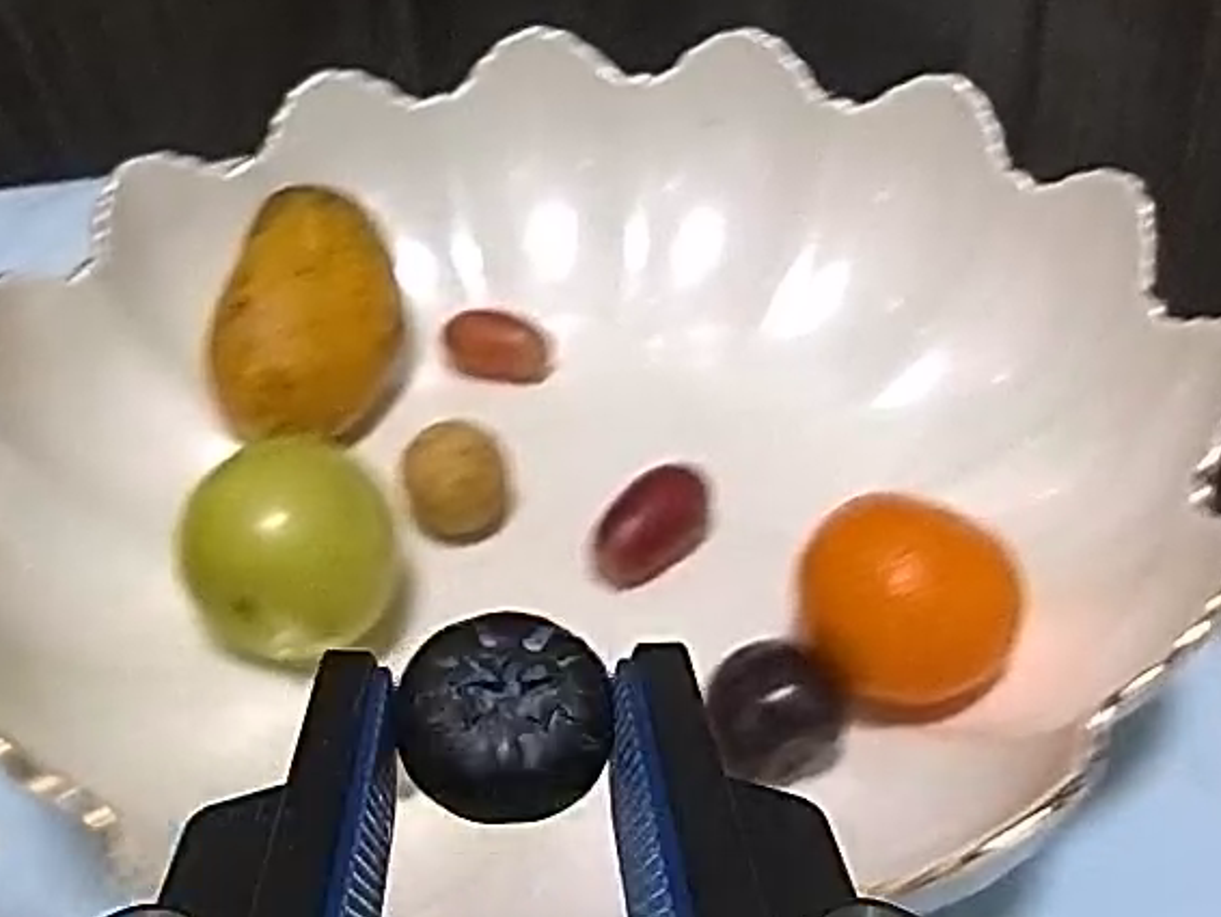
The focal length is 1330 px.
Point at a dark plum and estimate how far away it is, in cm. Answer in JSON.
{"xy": [508, 697], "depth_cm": 11.6}
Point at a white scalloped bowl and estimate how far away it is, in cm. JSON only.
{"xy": [784, 288], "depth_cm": 35.7}
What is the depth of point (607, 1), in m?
0.593
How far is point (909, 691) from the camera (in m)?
0.239
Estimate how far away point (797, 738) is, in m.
0.236
